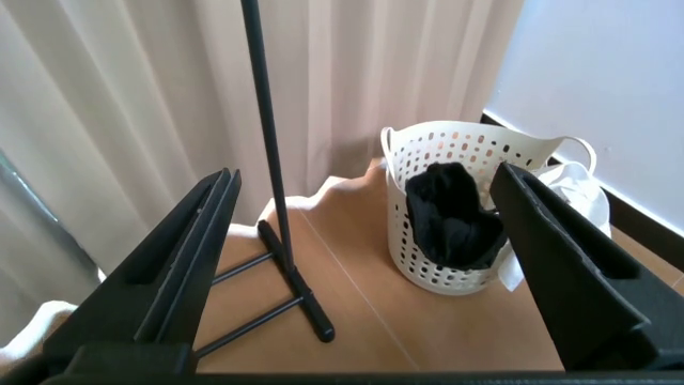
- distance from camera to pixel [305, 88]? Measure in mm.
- Roughly 851 millimetres
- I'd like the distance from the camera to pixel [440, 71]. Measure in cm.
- Roughly 111 centimetres
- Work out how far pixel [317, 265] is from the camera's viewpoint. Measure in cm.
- Roughly 99 centimetres
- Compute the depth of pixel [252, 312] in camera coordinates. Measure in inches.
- Roughly 35 inches
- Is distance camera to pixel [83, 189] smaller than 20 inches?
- No
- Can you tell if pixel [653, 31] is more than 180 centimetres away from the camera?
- No
